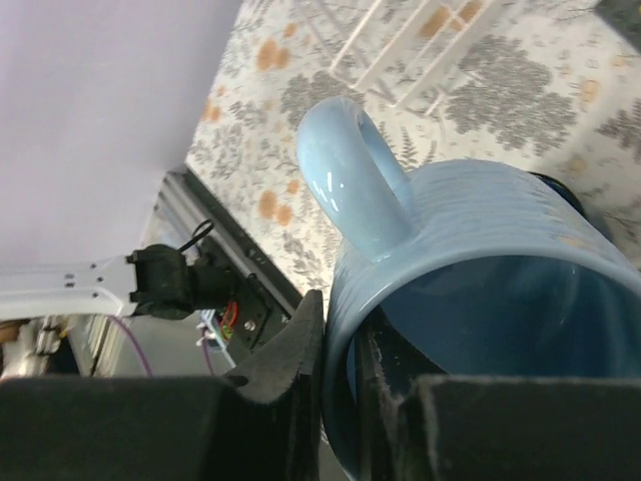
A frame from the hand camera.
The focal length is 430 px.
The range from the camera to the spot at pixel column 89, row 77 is 68 cm.
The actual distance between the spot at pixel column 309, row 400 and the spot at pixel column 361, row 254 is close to 4 cm.
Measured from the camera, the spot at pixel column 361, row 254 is 11 cm away.
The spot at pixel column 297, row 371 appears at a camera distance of 8 cm.
